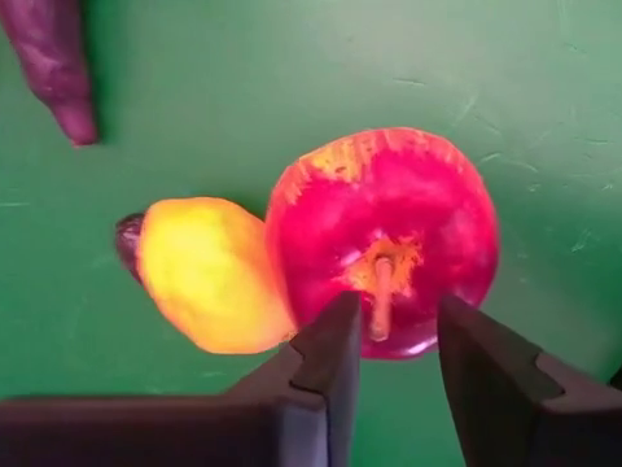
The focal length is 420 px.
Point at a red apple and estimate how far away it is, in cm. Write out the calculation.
Pixel: (382, 226)
Endpoints: (343, 137), (429, 348)
Size in pixels = sqrt((429 - 343)^2 + (348 - 137)^2) = 228 px
Real size: about 6.6 cm
Distance from the camera = focal length * real size / size in pixels = 420 * 6.6 / 228 = 12.2 cm
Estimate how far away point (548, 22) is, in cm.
16.5
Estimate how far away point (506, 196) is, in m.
0.184
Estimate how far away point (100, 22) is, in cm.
18.7
